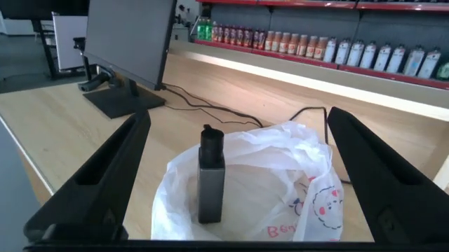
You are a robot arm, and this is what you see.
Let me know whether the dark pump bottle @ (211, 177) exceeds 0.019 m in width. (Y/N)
Y
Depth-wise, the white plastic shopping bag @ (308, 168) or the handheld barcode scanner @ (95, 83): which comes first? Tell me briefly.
I'd say the white plastic shopping bag.
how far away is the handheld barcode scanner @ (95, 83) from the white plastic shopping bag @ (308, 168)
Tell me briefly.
Straight line: 0.732 m.
